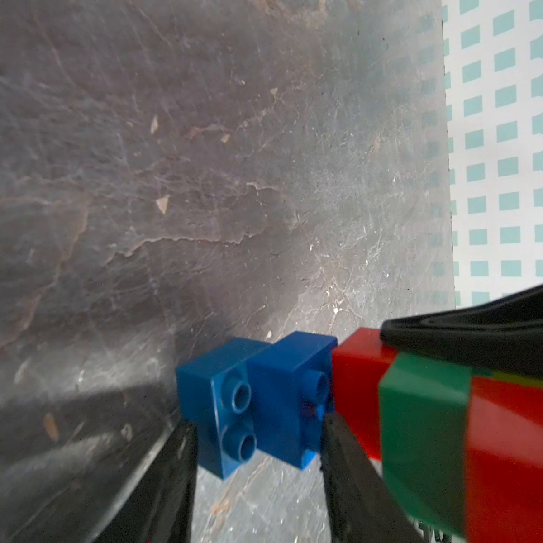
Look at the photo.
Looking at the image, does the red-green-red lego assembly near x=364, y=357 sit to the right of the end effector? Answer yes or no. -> yes
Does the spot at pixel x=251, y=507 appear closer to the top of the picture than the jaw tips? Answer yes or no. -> no
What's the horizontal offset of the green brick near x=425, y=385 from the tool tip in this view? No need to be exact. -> 5 cm to the right
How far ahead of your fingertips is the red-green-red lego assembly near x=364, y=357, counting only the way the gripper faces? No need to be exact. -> 1 cm
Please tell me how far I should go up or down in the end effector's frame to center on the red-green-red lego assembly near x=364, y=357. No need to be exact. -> 2 cm up
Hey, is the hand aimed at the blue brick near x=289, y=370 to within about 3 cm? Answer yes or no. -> yes
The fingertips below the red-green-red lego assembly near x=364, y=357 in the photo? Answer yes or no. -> yes
